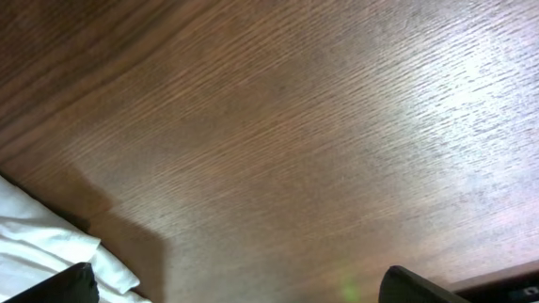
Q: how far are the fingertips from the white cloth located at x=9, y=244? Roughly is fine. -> Distance from the claw tips to the white cloth is estimated at 23 cm.
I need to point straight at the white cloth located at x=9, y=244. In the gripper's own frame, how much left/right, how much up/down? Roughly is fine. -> To center the white cloth located at x=9, y=244 on the tool axis, the gripper moves 18 cm left and 8 cm down.
